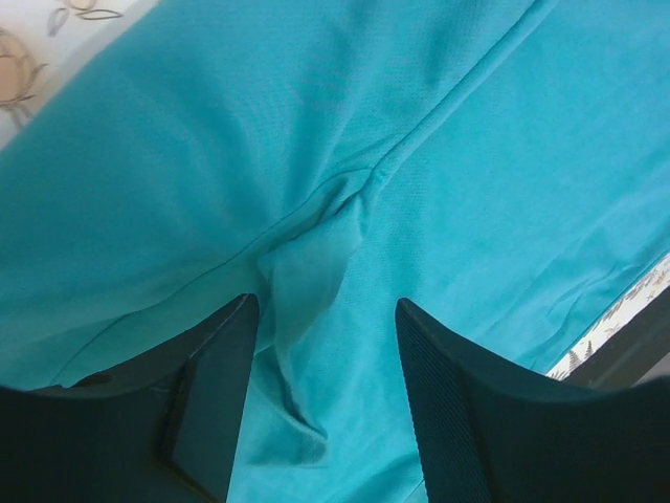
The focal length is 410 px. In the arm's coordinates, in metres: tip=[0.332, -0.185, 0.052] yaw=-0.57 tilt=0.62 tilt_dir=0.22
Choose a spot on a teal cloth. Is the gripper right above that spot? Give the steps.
Teal cloth: pixel (333, 159)
Where the gripper would land: (295, 274)
Offset right in the picture ≈ 0.019 m
Offset up in the picture ≈ 0.044 m
Picture right, in the arm's axes = (cos(yaw), sin(yaw)) = (cos(-0.57), sin(-0.57)) = (0.842, -0.540)
Picture up, in the arm's axes = (-sin(yaw), cos(yaw)) = (0.540, 0.842)
Move = offset right × picture right + offset up × picture up = 0.019 × (0.842, -0.540) + 0.044 × (0.540, 0.842) = (0.040, 0.027) m
Target = tip + move = (0.332, -0.185) + (0.040, 0.027) = (0.372, -0.158) m
Distance to move = √(0.040² + 0.027²) = 0.048 m
Lined up (within 0.02 m)? 0.048 ≥ 0.02, so no
